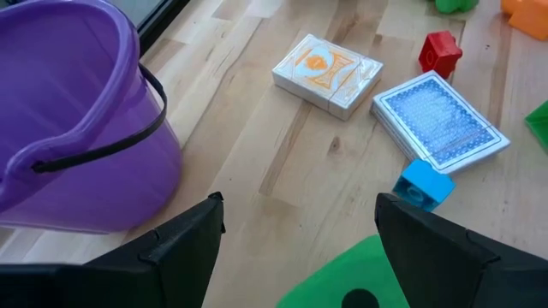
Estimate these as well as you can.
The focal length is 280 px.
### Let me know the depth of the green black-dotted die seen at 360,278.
Depth: 0.131m.

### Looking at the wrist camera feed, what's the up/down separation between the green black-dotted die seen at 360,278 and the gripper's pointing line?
About 0.044m down.

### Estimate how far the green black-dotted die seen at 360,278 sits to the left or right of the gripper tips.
Just about 0.029m right.

